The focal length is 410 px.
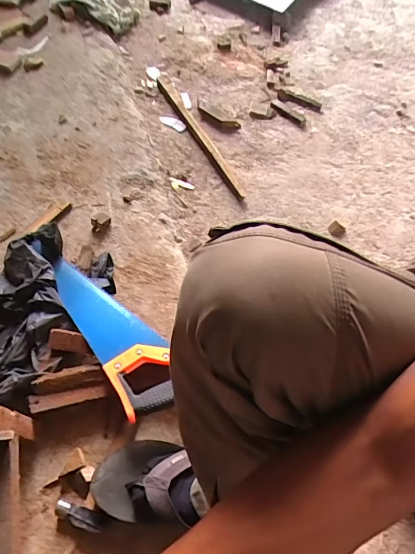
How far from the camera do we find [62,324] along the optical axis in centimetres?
69.2

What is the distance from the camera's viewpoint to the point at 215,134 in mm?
1027

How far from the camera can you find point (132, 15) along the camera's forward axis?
1.22m

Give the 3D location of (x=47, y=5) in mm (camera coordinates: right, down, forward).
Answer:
(-452, -766, 1165)

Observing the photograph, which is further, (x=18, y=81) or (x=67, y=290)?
(x=18, y=81)

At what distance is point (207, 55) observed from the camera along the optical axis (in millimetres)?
1166

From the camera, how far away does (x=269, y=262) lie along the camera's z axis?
0.863 ft

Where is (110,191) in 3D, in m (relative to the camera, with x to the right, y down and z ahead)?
(-0.208, -0.184, 0.888)

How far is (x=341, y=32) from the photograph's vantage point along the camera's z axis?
1316 mm

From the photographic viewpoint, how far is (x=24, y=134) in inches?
37.61

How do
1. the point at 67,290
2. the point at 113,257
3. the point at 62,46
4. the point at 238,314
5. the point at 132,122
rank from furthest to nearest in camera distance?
the point at 62,46 > the point at 132,122 > the point at 113,257 > the point at 67,290 > the point at 238,314

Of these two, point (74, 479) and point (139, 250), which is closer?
point (74, 479)

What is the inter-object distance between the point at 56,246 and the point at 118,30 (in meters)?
0.79

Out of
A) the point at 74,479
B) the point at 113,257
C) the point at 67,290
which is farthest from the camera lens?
the point at 113,257

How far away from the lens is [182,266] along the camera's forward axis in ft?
2.67

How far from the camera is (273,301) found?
25.3 centimetres

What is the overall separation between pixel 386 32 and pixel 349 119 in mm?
476

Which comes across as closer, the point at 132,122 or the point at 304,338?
the point at 304,338

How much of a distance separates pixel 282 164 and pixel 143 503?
769mm

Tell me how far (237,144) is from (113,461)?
2.481ft

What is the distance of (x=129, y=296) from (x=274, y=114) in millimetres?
631

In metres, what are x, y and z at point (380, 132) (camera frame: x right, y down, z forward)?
(0.451, -0.376, 1.077)

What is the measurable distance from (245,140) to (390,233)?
1.326 ft
